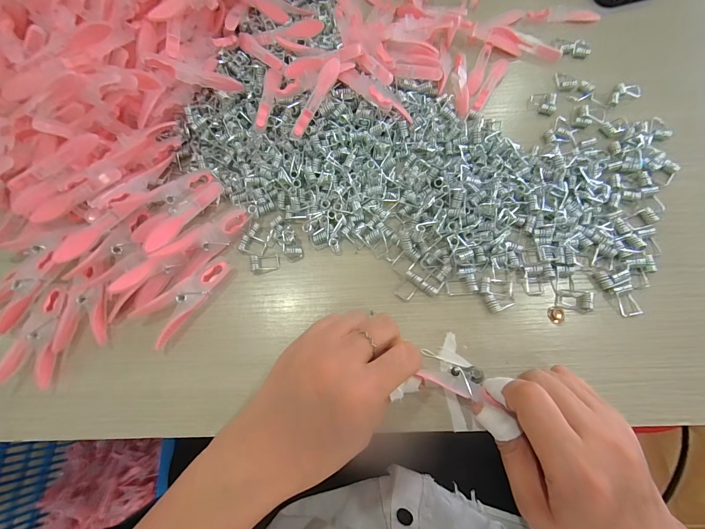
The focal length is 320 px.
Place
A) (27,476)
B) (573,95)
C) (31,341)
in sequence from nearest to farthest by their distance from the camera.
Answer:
(31,341) < (573,95) < (27,476)

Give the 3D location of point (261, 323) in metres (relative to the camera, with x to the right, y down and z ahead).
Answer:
(-0.071, 0.046, 0.254)

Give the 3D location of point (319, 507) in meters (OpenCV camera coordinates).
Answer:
(-0.031, 0.228, 0.304)

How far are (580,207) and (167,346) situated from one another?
1.123 feet

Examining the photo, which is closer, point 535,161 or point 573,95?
point 535,161

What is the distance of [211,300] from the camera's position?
25.7 centimetres

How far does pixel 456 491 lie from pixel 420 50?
434mm

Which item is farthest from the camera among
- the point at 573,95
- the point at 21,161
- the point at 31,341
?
the point at 573,95

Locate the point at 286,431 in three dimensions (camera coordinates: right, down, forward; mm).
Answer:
(-36, 90, 175)

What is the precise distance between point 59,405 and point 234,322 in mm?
136

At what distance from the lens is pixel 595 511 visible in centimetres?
15.1

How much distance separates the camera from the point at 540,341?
0.237 meters

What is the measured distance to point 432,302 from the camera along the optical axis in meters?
0.250

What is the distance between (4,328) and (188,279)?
14.5 centimetres

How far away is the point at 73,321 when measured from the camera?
252mm

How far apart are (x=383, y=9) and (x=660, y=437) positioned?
1063 millimetres

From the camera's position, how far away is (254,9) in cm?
33.4

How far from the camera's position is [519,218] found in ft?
0.860

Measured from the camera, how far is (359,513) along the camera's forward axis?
0.293m

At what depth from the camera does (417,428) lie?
0.220 m

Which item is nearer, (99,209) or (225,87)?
(99,209)

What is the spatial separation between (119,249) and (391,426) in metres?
0.252

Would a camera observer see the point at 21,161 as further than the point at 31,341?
Yes
